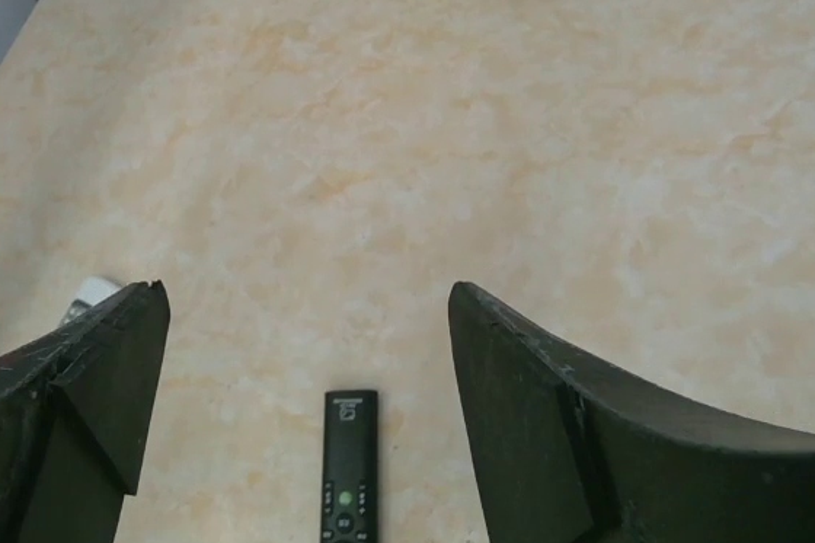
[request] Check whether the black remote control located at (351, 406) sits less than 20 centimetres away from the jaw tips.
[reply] no
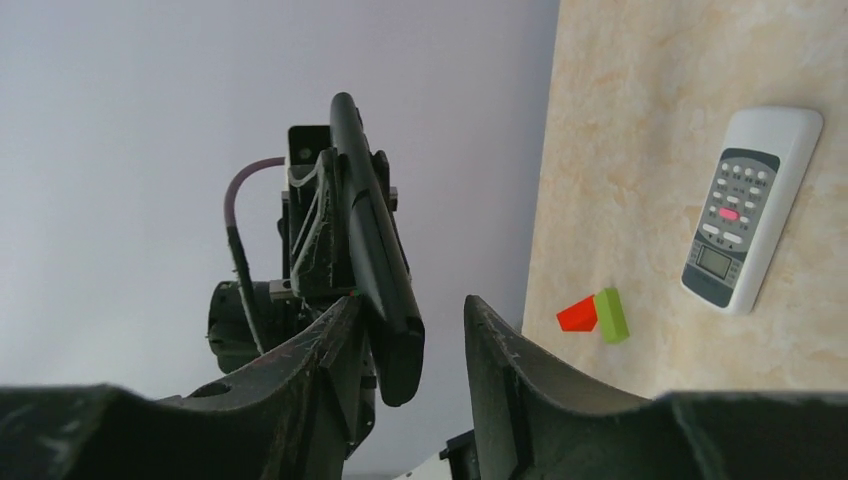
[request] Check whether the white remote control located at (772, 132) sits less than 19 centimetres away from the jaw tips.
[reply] no
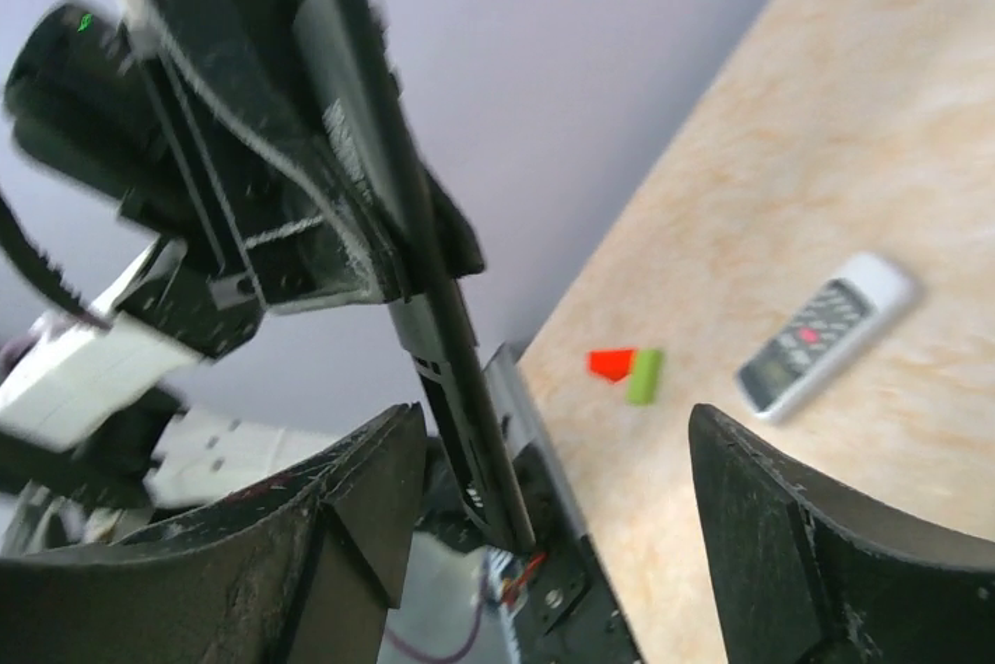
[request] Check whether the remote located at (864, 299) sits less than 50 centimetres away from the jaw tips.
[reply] yes
